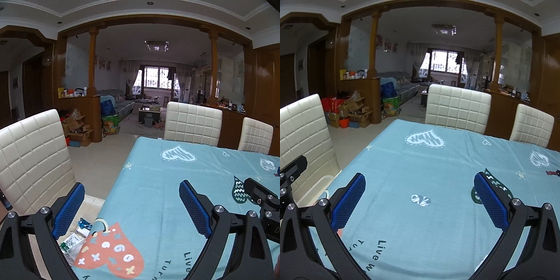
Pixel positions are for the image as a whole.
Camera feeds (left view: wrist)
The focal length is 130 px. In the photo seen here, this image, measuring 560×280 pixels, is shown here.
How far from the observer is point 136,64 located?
4.935 metres

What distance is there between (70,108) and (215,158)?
7.988ft

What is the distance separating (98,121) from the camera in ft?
7.668

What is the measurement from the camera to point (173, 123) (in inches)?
32.64

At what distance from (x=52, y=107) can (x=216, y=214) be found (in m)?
2.806

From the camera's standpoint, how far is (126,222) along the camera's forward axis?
266 mm

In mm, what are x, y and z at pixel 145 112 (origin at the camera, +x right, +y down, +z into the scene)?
(158, -715, 3400)

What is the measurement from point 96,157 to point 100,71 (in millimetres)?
3167

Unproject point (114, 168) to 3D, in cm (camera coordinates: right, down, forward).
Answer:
(-33.3, 38.0, 171.6)

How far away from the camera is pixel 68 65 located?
213.5 cm

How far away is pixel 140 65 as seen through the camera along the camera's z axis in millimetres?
4946

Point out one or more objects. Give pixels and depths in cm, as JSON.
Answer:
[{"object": "cream padded chair", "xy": [28, 159], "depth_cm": 37.1}, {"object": "teal tablecloth", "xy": [164, 183], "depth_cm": 40.3}]

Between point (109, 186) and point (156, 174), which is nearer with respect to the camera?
point (156, 174)

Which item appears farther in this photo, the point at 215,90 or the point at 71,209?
the point at 215,90

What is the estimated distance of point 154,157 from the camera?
549 mm

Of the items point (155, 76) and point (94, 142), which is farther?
point (155, 76)

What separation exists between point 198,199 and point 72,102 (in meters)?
2.551

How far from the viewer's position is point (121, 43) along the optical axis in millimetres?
3289
